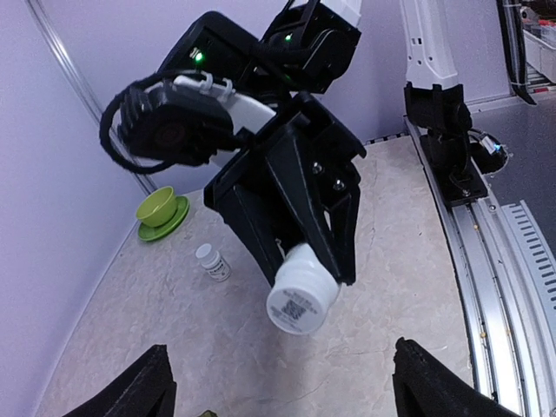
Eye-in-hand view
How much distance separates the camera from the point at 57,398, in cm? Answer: 38.8 cm
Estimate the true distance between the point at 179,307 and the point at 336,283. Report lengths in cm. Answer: 39.9 cm
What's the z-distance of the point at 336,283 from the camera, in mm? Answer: 136 mm
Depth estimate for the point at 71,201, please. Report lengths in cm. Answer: 63.1 cm
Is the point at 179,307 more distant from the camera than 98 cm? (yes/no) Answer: no
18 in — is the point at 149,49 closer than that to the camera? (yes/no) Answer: no
